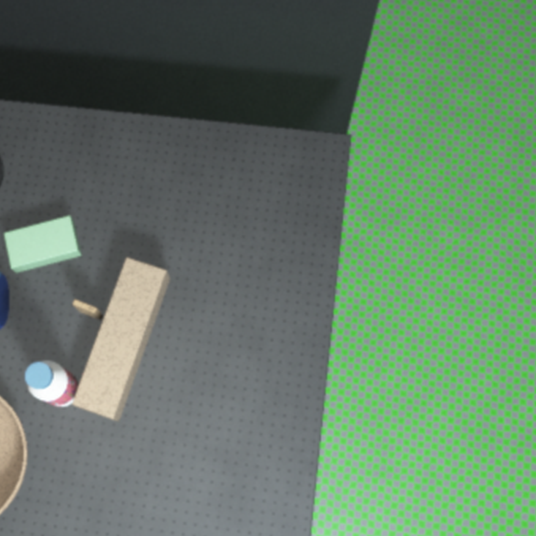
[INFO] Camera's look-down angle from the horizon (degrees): 76
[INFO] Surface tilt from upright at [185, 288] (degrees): 90
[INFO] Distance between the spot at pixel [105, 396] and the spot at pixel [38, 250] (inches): 8
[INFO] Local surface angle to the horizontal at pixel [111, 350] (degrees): 0
